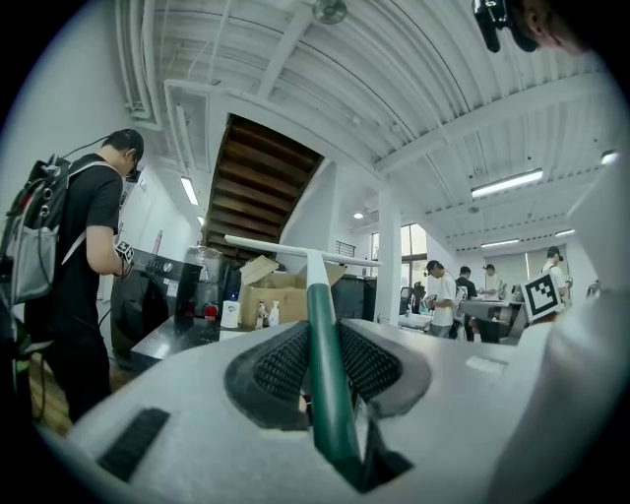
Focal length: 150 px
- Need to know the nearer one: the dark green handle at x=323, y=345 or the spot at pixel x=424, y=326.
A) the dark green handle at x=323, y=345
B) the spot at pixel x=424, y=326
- A) the dark green handle at x=323, y=345
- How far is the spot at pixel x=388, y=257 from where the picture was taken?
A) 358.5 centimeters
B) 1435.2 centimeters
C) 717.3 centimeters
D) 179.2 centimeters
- D) 179.2 centimeters
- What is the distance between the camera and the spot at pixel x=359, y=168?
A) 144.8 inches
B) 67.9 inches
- B) 67.9 inches
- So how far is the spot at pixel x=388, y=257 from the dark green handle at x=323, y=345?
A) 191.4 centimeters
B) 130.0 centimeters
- A) 191.4 centimeters
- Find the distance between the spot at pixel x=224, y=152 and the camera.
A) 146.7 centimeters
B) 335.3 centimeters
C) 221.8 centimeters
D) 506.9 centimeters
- A) 146.7 centimeters
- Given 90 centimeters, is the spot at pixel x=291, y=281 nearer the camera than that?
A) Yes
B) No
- B) No
